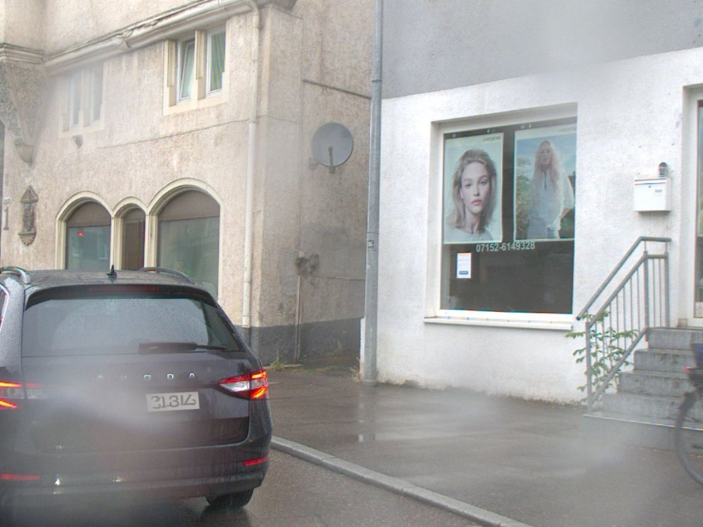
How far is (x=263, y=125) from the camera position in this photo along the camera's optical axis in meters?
15.5

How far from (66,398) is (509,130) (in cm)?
855

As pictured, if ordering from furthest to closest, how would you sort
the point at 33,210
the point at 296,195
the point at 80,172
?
the point at 33,210
the point at 80,172
the point at 296,195

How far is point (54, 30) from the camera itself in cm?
2030

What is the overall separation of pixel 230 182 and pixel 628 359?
8016 mm

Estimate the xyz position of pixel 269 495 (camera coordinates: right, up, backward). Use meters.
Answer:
(-0.43, -1.15, -5.27)

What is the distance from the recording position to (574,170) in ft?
38.6

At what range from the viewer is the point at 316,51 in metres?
16.3

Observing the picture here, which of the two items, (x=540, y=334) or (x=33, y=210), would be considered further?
(x=33, y=210)

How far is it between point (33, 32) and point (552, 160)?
1262 cm

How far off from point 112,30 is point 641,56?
1092 cm

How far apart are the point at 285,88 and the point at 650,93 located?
6.44m

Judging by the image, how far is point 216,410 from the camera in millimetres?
5269

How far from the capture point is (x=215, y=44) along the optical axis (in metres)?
17.0

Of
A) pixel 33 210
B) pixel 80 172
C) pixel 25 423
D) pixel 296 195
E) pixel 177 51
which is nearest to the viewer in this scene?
pixel 25 423

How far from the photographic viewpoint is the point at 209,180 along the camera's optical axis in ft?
54.4

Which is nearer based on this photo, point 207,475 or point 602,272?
point 207,475

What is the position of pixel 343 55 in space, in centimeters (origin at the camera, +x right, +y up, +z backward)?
(-14, 329, -1687)

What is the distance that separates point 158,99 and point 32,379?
13.5 m

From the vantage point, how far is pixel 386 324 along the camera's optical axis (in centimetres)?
1338

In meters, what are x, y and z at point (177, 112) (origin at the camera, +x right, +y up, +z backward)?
(-2.99, 2.48, -17.33)

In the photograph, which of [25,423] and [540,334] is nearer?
[25,423]

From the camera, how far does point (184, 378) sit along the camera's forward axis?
5.18 metres
